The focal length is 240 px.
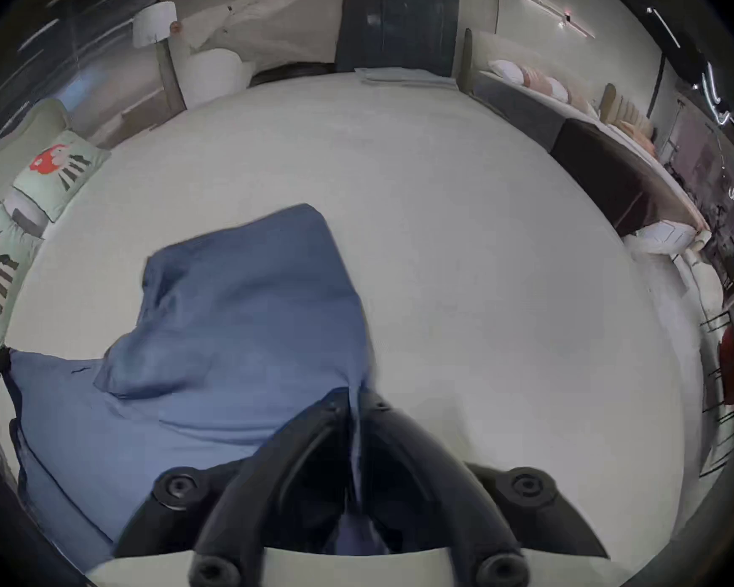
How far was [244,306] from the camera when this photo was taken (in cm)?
14.3

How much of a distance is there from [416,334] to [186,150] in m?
0.512

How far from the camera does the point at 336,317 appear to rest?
143 millimetres

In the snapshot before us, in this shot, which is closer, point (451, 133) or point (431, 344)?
point (431, 344)

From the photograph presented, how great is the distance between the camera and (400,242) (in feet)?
0.602

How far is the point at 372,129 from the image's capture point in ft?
0.993

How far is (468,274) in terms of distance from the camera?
169 millimetres

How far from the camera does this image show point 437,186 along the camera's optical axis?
225 millimetres

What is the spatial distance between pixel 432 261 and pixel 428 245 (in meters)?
0.016

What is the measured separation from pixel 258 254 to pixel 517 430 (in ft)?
0.687

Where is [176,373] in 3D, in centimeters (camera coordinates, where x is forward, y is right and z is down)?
(12.0, -12.5, 5.4)

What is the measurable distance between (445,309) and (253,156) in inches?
12.05

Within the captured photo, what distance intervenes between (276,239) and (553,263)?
24.2 cm

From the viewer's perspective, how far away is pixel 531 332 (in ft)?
0.476

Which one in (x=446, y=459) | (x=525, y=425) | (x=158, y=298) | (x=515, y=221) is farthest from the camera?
(x=515, y=221)

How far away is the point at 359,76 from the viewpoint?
527mm

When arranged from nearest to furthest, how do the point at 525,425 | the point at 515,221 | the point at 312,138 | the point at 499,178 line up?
the point at 525,425, the point at 515,221, the point at 499,178, the point at 312,138

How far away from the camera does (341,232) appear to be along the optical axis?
0.618 ft

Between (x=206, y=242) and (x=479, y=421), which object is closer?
(x=479, y=421)

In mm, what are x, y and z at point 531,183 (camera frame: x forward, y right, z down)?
(247, 220, -143)

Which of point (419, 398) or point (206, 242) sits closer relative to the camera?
point (419, 398)

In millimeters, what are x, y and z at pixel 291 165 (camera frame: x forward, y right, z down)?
(246, -88, -149)

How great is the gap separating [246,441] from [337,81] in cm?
84.5
